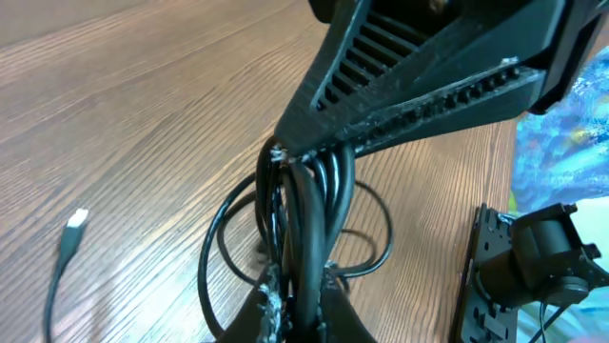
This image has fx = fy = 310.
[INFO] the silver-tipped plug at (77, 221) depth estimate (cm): 34.0
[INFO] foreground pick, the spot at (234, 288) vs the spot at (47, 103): spot at (234, 288)
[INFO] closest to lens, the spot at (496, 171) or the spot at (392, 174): spot at (392, 174)
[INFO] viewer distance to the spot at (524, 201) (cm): 91.8
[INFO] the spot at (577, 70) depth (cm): 10.7
